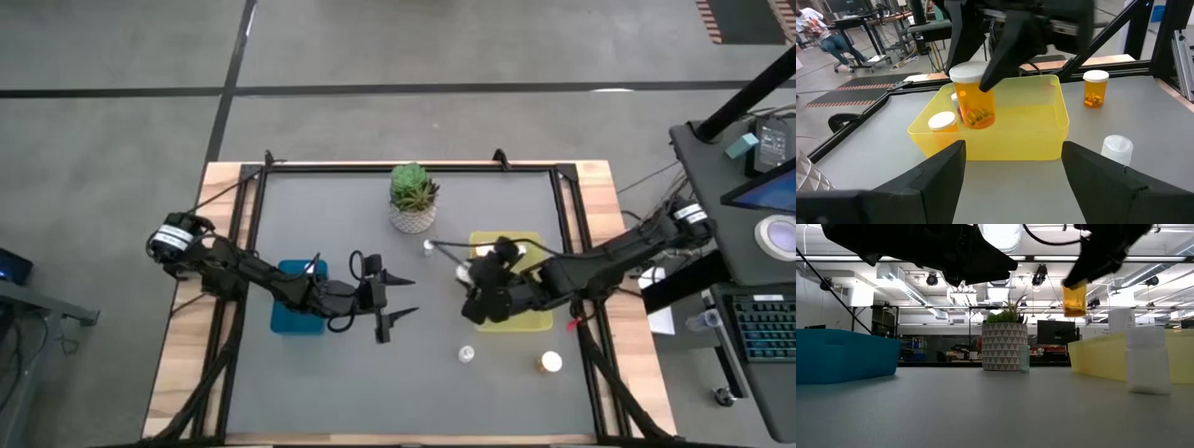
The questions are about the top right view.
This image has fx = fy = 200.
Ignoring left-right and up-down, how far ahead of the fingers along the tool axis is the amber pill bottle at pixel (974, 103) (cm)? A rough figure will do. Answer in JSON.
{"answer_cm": 10}
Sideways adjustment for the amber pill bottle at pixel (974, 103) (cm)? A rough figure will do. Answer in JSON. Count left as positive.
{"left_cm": 3}
